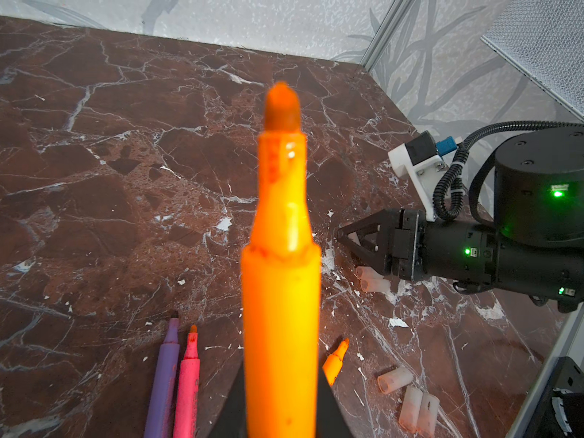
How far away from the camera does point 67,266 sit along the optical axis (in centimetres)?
20.8

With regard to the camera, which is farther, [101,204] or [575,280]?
[101,204]

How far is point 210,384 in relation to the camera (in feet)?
0.679

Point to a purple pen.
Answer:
[164,379]

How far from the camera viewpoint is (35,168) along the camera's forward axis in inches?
9.34

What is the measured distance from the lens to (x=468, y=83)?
59.7 cm

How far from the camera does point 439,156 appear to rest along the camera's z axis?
0.260 meters

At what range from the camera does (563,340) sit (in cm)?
42.1

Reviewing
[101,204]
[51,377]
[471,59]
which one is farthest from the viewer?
[471,59]

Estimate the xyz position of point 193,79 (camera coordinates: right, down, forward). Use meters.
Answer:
(-0.163, -0.217, 0.401)

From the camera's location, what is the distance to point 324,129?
47.5cm

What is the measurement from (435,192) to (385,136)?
13.57 inches

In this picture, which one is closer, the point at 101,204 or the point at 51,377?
the point at 51,377

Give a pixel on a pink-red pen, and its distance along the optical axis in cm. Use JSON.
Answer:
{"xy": [188, 383], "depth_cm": 8.2}

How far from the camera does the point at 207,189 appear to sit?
0.998 feet

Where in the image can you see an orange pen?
(280, 265)

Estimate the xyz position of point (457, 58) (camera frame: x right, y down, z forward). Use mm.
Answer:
(395, -360, 604)

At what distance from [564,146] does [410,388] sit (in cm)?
24.0

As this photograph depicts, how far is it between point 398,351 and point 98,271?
324 millimetres

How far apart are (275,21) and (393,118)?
34.7 centimetres
